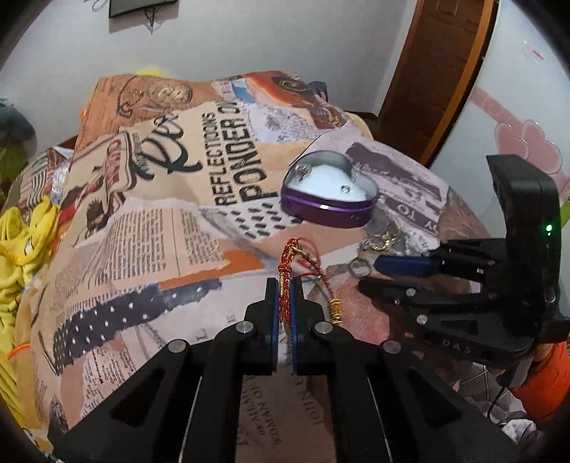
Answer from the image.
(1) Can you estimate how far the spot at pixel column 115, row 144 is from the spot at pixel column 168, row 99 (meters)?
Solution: 0.20
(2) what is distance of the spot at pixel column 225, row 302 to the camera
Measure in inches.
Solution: 5
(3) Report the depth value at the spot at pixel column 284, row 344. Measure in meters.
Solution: 0.12
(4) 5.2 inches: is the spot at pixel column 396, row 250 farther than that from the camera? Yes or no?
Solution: Yes
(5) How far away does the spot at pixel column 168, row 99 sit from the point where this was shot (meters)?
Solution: 0.43
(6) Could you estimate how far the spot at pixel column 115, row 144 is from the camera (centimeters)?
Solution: 32
